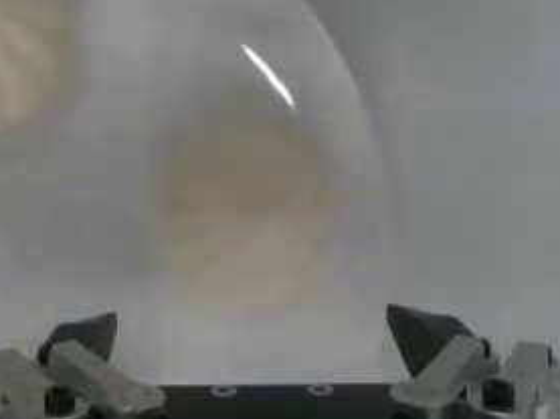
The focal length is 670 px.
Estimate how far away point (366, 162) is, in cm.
31.7
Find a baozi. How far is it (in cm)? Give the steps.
Location: (241, 211)
Opposite edges: (242, 122), (242, 310)
Apparent span = 310 - 122 = 188 px
Actual span ≈ 8.6 cm
Distance from the camera = focal length × actual span / apparent span = 670 × 8.6 / 188 = 30.6 cm
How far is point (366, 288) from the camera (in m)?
0.322
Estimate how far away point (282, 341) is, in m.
0.311
